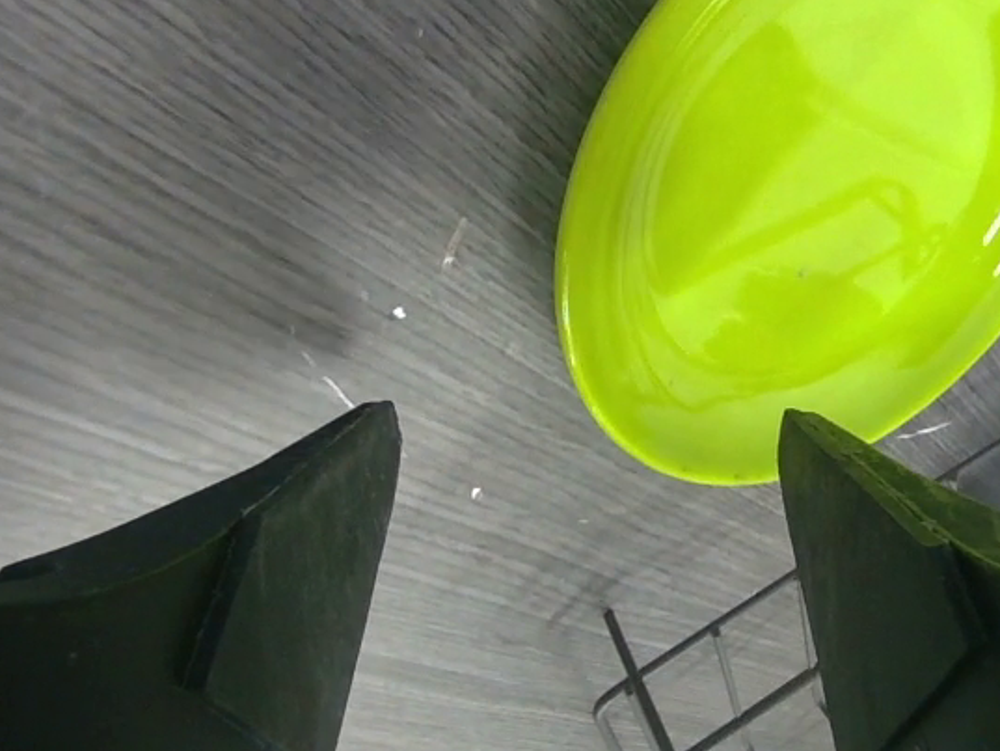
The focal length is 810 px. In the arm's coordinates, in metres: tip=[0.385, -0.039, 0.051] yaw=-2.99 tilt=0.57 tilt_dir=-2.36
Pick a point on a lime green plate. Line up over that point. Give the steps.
Lime green plate: at (853, 120)
Where the gripper would land: (513, 339)
Gap right in the image ≈ 0.079 m
Gap up in the image ≈ 0.040 m
Image right, in the arm's axes = (cos(yaw), sin(yaw)) = (cos(-2.99), sin(-2.99)) = (-0.989, -0.151)
Image up, in the arm's axes = (-sin(yaw), cos(yaw)) = (0.151, -0.989)
Move = gap right × image right + gap up × image up = 0.079 × (-0.989, -0.151) + 0.040 × (0.151, -0.989) = (-0.072, -0.051) m
Target = tip + move = (0.385, -0.039) + (-0.072, -0.051) = (0.313, -0.090) m
Distance to move = √((-0.072)² + (-0.051)²) = 0.088 m
Lined up to begin with (within 0.02 m)? 0.088 ≥ 0.02, so no
